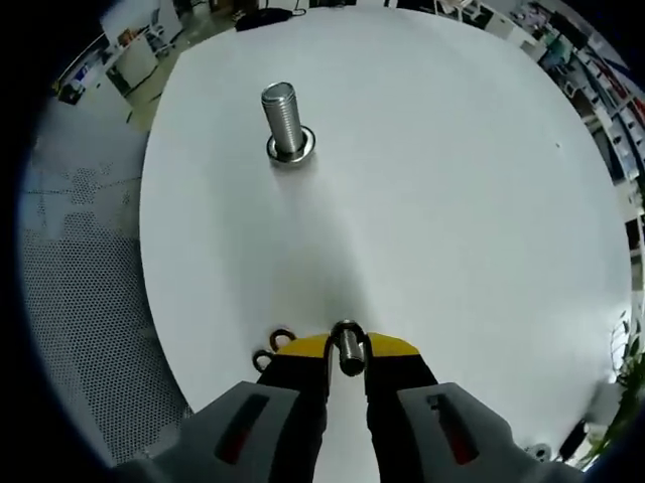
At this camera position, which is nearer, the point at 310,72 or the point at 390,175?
the point at 390,175

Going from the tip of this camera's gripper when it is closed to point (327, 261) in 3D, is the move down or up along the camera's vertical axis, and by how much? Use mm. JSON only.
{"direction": "up", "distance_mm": 42}

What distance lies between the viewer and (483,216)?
155 mm

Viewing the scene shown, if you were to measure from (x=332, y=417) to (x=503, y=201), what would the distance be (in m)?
0.24

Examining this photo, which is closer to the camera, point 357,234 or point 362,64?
point 357,234

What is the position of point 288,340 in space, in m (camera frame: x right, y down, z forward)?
(-0.033, 0.067, 0.130)

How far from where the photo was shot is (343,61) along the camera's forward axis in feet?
0.62

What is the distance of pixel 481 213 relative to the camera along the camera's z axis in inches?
6.12

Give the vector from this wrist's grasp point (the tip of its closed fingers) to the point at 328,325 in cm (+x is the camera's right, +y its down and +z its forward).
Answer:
(-1.8, 0.1, 0.6)

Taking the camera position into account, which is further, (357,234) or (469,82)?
(469,82)

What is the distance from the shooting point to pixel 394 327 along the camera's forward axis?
135mm

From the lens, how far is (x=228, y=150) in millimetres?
157

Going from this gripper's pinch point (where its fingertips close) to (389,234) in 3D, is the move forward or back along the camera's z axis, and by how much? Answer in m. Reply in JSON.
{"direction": "forward", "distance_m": 0.020}

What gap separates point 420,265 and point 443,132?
135 millimetres

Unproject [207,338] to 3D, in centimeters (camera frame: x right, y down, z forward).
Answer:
(-9.9, 7.4, 12.7)

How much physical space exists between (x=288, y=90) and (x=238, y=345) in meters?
0.17

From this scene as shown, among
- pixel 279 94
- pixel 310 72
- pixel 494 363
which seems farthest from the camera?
pixel 310 72

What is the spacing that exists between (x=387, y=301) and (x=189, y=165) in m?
0.20

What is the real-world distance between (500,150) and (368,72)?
0.572ft

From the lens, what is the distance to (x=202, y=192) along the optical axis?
14.9 cm

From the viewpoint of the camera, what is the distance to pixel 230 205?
147 millimetres

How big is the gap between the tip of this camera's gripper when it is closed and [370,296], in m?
0.02

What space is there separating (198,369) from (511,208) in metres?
0.32

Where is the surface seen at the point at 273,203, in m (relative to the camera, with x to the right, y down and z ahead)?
(-0.047, -0.027, 0.149)

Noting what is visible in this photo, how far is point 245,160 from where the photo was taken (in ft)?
0.51

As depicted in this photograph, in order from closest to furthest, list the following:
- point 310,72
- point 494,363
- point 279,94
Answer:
point 279,94 < point 494,363 < point 310,72

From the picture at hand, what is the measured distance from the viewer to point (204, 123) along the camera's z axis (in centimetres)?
16.4
